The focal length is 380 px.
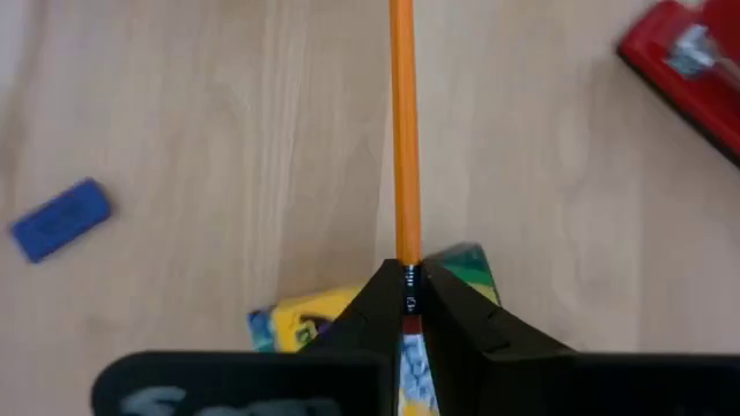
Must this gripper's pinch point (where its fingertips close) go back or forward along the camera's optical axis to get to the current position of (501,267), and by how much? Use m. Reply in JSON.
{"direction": "forward", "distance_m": 0.088}

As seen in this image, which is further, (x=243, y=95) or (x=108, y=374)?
(x=243, y=95)

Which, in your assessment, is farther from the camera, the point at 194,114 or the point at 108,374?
the point at 194,114

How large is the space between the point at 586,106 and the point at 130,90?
0.826 feet

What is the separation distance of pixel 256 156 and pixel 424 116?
94mm

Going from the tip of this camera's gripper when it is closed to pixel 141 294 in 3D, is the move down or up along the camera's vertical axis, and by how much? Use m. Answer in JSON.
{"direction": "down", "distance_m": 0.025}

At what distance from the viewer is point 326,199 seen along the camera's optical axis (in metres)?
0.199

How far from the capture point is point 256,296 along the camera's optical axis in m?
0.193

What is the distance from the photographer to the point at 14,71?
20.2 centimetres

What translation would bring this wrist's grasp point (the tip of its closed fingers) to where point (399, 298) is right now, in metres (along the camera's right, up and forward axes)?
(-0.005, 0.000, -0.031)

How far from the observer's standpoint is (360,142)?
0.202 metres

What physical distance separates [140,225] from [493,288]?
18.1cm

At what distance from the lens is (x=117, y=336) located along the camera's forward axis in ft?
0.621

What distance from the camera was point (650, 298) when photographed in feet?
0.646

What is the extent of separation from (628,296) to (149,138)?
26.9 centimetres

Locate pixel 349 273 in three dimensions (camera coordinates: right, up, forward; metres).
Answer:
(-0.012, -0.033, 0.195)

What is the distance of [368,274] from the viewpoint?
0.195 m

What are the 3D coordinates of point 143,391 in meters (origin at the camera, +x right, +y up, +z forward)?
(-0.022, -0.017, 0.035)

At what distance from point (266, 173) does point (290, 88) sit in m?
0.049

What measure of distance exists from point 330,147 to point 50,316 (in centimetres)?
16.8

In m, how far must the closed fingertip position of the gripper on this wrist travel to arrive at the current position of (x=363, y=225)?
0.090

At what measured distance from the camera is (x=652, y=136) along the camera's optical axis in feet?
0.675

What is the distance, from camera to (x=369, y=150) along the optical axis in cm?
20.2

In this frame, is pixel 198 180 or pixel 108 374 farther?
pixel 198 180

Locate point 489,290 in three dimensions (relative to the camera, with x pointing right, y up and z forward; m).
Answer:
(0.053, -0.037, 0.169)
